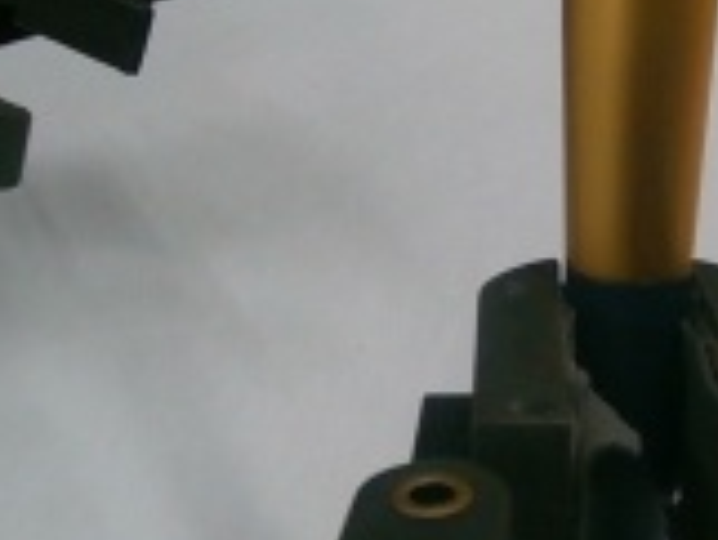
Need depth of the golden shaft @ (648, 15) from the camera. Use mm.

The golden shaft @ (648, 15) sits about 73 mm away.

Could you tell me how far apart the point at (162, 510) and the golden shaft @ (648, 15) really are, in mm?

roughly 215 mm

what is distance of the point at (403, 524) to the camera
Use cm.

Roughly 6.7 cm.

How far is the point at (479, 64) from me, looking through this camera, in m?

That's 0.407 m.

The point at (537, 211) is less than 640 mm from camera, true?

Yes.

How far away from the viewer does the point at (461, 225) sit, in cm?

32.6 cm from the camera.

